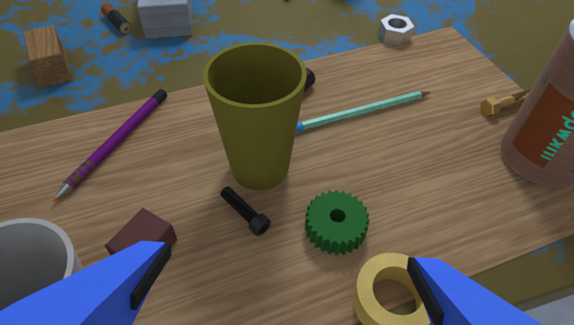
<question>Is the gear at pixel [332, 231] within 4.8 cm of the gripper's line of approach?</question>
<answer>no</answer>
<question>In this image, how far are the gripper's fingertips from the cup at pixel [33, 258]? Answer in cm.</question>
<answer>18.3 cm</answer>
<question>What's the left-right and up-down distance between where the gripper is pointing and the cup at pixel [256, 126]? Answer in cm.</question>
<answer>left: 2.4 cm, up: 1.9 cm</answer>
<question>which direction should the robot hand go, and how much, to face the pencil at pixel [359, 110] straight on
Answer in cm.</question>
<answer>right: 5.8 cm, up: 1.3 cm</answer>
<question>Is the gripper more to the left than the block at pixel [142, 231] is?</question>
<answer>no</answer>
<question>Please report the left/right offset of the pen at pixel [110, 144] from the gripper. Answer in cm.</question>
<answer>left: 15.5 cm</answer>
